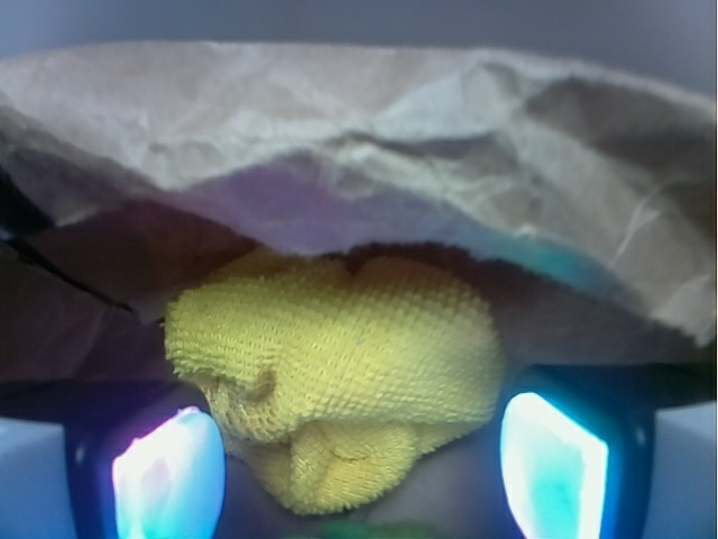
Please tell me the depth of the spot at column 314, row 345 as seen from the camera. 7.4 cm
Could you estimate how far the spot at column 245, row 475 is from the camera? 10.4 cm
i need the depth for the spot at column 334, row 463 8.8 cm
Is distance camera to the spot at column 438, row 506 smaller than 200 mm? yes
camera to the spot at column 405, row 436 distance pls 8.5 cm
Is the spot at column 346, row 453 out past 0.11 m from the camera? no
